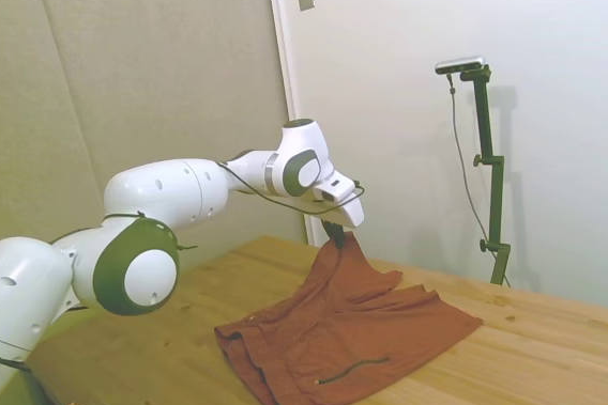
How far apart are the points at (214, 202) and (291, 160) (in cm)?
21.5
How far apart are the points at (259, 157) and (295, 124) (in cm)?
10.2
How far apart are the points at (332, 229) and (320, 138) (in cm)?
24.2
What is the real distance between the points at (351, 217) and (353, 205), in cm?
2.6
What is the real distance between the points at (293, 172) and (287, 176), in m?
0.015
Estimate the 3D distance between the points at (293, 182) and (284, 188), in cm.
2.4
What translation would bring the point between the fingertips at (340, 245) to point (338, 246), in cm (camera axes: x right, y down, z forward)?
-0.6, 0.1, -1.5
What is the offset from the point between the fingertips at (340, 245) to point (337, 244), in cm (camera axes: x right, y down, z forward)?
-0.9, -0.5, -1.7
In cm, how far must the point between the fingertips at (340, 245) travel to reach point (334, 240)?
2.5
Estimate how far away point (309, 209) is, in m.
1.027
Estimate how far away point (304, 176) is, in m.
0.836
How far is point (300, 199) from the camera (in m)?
1.033
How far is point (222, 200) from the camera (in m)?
0.664
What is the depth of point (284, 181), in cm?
81.7
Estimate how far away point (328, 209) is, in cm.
97.0
